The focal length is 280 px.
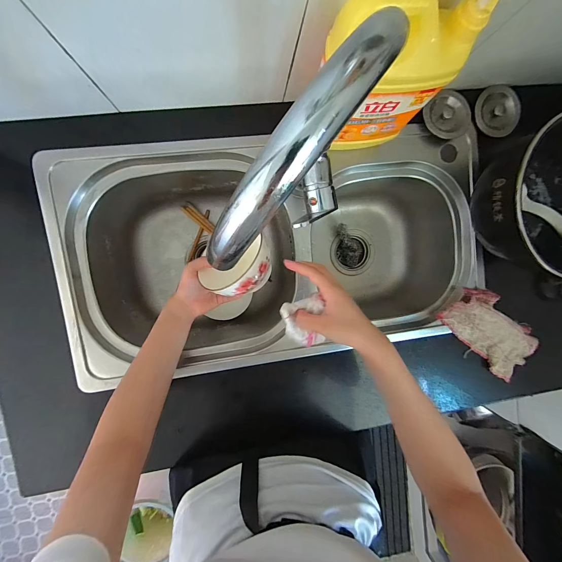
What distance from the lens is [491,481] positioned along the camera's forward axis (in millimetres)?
1231

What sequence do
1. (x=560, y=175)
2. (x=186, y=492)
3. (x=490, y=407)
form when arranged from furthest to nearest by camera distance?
(x=490, y=407), (x=560, y=175), (x=186, y=492)

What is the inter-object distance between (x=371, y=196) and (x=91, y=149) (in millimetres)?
540

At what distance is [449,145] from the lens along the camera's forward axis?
49.3cm

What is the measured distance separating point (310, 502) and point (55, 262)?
1.629 feet

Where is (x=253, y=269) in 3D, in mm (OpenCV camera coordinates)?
(-39, -16, 406)

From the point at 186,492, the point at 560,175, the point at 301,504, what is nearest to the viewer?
the point at 301,504

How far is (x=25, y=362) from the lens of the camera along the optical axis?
1.562 feet

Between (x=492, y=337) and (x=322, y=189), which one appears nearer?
(x=322, y=189)

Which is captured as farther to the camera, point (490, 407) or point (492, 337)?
point (490, 407)

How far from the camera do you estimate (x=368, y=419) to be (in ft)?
1.64

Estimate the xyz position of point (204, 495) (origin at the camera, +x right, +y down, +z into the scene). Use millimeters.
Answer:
(-108, 304, 403)

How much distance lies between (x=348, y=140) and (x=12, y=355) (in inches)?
24.86

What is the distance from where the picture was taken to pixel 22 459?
46.3 centimetres

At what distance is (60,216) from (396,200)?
2.053 ft

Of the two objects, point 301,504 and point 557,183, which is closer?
point 301,504

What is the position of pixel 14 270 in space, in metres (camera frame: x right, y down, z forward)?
(-0.430, -0.017, 0.459)

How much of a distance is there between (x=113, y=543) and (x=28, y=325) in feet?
1.26

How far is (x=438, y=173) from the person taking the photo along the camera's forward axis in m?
0.50

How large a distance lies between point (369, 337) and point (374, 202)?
1.333 feet

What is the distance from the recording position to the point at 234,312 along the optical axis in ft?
2.02

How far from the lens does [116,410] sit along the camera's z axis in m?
0.35

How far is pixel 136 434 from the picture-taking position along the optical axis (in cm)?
33.5
